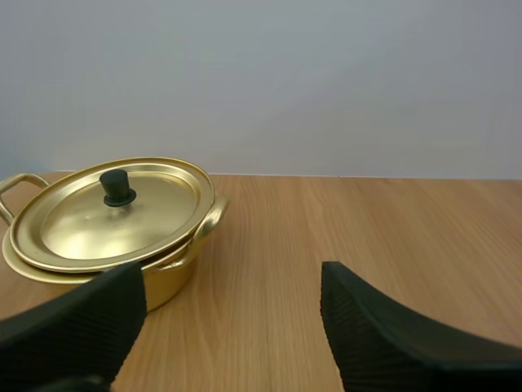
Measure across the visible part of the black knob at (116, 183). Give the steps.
Physical span ≈ 3.2 cm
Edges: (113, 170), (122, 206)
Span in the image = √((122 − 113)² + (206 − 170)²) = 37 px
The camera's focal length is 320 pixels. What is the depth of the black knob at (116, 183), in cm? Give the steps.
Depth = focal length × physical span ÷ span in the image = 320 × 3.2 ÷ 37 = 27.7 cm
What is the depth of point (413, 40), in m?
0.401
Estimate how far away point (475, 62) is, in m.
0.416
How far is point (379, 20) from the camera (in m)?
0.387
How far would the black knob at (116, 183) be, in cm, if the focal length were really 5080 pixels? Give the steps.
Depth = focal length × physical span ÷ span in the image = 5080 × 3.2 ÷ 37 = 439.4 cm
